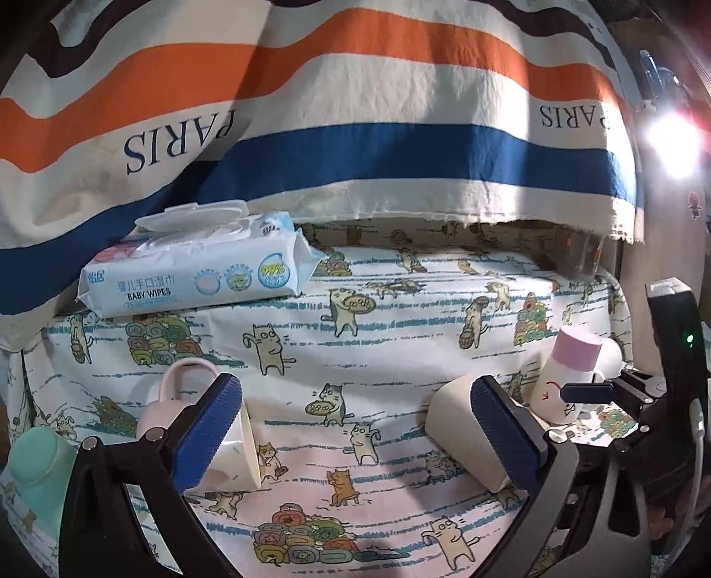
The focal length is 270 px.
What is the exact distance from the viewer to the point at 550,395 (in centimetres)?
24.4

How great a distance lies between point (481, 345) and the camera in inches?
10.43

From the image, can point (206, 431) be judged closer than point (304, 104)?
Yes

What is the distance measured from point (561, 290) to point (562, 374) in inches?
4.85

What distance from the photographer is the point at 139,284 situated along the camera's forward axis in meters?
0.156

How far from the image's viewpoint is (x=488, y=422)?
91 mm

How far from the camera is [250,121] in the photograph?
0.751 feet

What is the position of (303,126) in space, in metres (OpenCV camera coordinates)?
(-0.046, -0.156, 0.212)

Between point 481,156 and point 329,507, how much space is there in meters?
0.361

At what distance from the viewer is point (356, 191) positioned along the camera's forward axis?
0.276 metres

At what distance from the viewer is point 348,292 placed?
228mm

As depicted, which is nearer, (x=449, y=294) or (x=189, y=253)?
(x=189, y=253)

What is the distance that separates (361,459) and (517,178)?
1.195 feet

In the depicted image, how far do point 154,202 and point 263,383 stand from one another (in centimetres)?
20.4

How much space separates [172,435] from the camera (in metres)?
0.064

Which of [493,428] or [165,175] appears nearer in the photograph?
[493,428]

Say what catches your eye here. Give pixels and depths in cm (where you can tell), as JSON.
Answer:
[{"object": "striped cloth", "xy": [356, 134], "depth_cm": 23.6}, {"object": "baby wipes pack", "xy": [196, 276], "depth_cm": 17.0}, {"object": "mint-green cup", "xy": [36, 471]}]

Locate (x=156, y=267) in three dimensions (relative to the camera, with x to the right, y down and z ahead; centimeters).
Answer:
(-14.3, -2.1, 15.9)
